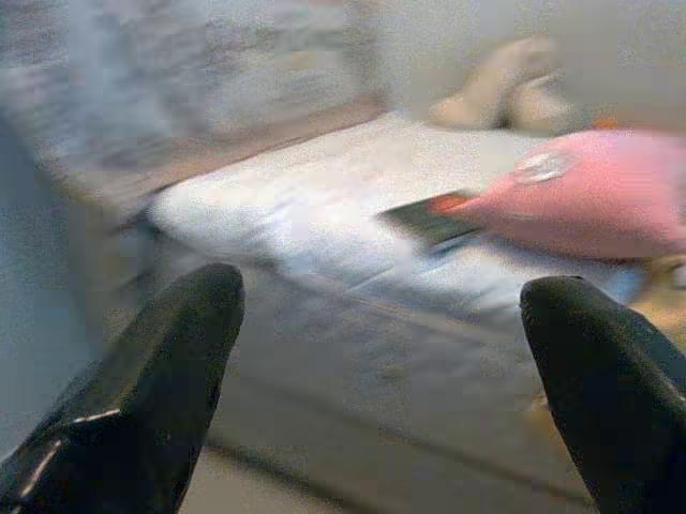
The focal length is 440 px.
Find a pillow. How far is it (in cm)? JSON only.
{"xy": [596, 193], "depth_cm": 52.1}
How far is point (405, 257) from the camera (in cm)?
63.2
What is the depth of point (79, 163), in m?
0.795
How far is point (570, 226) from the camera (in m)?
0.552
